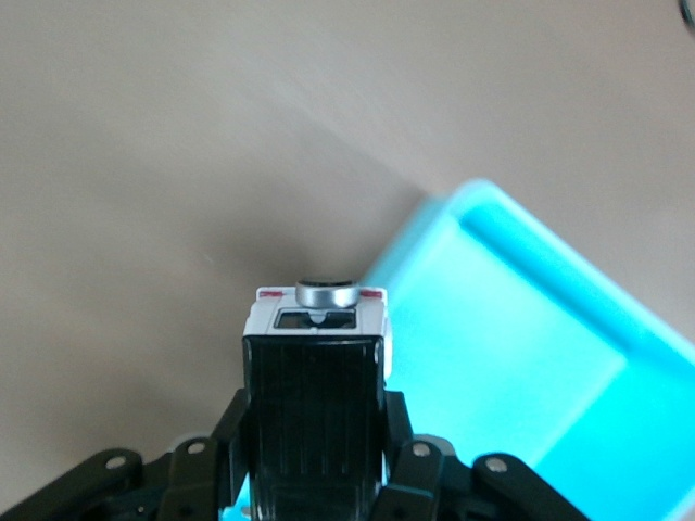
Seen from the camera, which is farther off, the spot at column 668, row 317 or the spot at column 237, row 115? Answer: spot at column 668, row 317
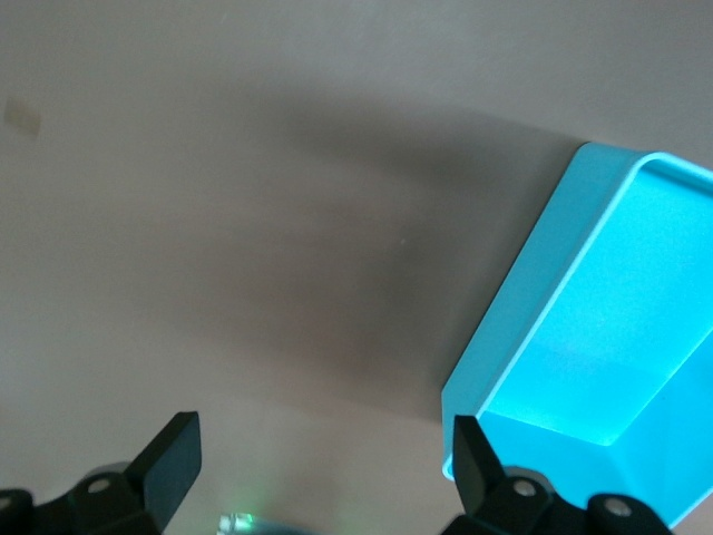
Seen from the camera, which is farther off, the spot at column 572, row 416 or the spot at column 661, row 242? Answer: spot at column 572, row 416
